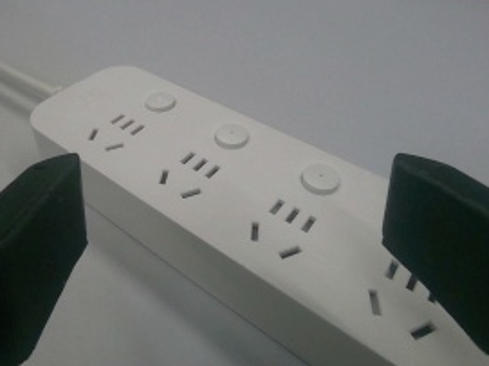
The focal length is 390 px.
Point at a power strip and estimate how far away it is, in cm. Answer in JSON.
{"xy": [251, 208], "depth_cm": 14.0}
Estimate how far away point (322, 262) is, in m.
0.124
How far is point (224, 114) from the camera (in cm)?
18.3
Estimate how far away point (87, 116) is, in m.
0.180
